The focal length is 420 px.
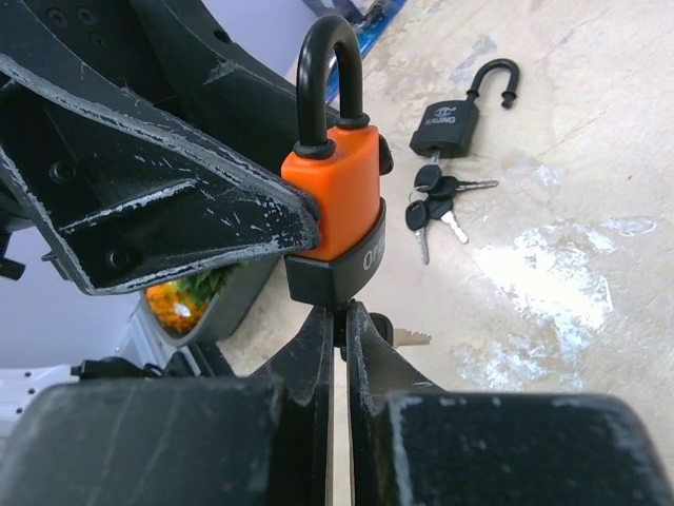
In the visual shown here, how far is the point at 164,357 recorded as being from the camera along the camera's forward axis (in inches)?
24.25

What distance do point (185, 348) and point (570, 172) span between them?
519mm

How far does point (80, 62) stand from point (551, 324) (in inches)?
11.81

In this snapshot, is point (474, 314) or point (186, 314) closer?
point (474, 314)

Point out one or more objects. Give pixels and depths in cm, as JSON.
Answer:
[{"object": "orange padlock", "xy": [337, 196], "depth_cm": 10.4}, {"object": "table", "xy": [590, 157], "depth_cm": 31.3}]

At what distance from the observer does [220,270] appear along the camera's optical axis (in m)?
0.446

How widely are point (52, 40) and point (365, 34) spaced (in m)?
0.509

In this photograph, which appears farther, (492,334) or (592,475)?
(492,334)

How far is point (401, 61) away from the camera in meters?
0.495

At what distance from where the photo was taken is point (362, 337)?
104mm

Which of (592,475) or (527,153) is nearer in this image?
(592,475)

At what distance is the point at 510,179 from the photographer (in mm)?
351

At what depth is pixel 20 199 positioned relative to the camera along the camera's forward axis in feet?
0.390

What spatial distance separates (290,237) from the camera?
10.4 cm

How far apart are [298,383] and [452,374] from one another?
0.277 metres

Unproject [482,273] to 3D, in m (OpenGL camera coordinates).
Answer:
(0.112, -0.012, -0.338)

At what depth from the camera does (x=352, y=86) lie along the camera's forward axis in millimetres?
111

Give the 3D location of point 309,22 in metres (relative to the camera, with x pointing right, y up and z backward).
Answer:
(-0.060, 0.388, -0.674)
